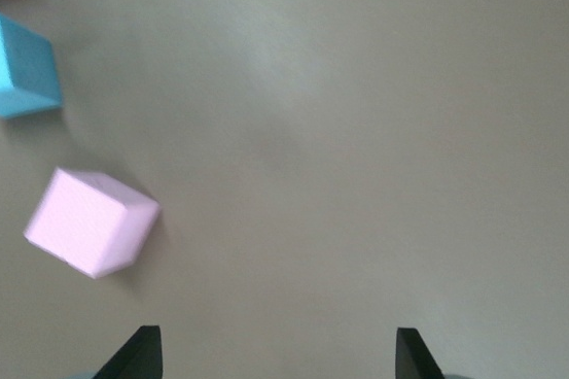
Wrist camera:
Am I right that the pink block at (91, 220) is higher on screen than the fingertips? Yes.
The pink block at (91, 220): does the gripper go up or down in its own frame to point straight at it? up
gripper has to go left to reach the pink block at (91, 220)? Yes.
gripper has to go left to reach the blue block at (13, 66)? Yes.
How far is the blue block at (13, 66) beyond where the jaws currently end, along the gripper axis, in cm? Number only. 16.3
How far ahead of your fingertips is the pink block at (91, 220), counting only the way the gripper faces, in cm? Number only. 14.0
